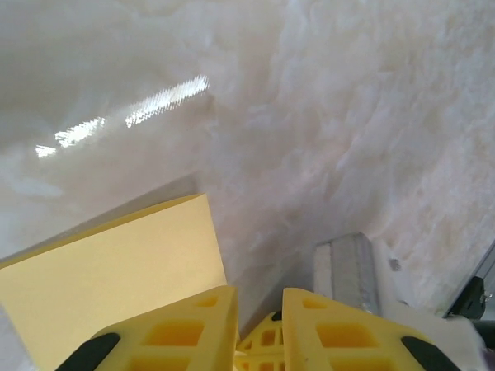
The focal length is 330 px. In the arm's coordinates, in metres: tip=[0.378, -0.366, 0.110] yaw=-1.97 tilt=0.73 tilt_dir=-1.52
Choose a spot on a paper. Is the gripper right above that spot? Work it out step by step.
Paper: at (143, 261)
Going straight down, the gripper lands at: (149, 230)
Offset right in the image: about -0.003 m
Offset up in the image: about -0.015 m
Image right, in the arm's axes = (cos(yaw), sin(yaw)) = (cos(-1.97), sin(-1.97)) = (-0.389, -0.921)
Image up, in the arm's axes = (-sin(yaw), cos(yaw)) = (0.921, -0.389)
Move = offset right * image right + offset up * image up = -0.003 * (-0.389, -0.921) + (-0.015) * (0.921, -0.389) = (-0.013, 0.009) m
Goal = tip + move = (0.378, -0.366) + (-0.013, 0.009) = (0.365, -0.357) m
Length of the move = sqrt((-0.013)^2 + 0.009^2) = 0.016 m
Lined up (within 0.02 m)? 0.016 < 0.02, so yes
